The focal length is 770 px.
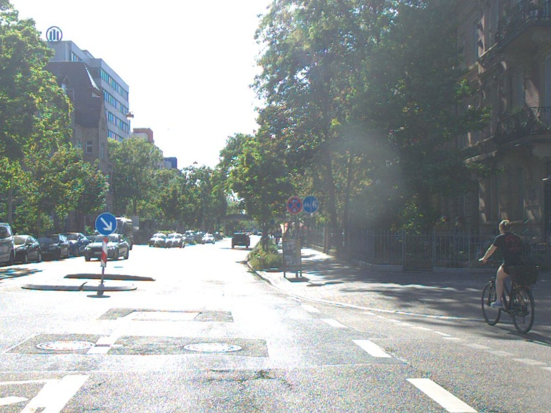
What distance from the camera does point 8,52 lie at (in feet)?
101

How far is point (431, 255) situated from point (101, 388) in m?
25.0

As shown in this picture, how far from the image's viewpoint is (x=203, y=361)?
9047mm

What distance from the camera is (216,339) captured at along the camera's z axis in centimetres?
1098

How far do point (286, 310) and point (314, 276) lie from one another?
36.7 feet

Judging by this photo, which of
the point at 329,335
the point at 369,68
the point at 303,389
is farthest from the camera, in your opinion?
the point at 369,68

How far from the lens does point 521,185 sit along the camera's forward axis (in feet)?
102

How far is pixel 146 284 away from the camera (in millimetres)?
22762

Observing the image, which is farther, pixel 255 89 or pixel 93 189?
pixel 93 189

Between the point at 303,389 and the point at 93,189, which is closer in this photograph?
the point at 303,389

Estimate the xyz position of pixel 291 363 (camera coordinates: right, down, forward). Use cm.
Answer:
(19, 177, 912)

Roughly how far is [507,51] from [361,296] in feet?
47.8

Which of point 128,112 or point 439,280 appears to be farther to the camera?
point 128,112

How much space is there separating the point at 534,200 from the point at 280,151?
599 inches

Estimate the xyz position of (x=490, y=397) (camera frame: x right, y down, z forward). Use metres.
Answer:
(2.00, 1.71, 7.28)

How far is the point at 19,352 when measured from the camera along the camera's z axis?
957 cm

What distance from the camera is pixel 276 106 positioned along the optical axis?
43157mm

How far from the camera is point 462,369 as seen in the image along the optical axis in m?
8.78

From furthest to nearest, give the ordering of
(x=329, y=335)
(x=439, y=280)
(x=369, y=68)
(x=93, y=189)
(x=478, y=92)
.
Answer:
(x=93, y=189) > (x=478, y=92) > (x=369, y=68) > (x=439, y=280) > (x=329, y=335)

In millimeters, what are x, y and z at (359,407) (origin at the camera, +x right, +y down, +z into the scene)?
(745, 1705, 6884)

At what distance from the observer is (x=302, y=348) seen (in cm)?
1033

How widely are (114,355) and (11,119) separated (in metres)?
24.5

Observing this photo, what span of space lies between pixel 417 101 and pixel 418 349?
69.4ft
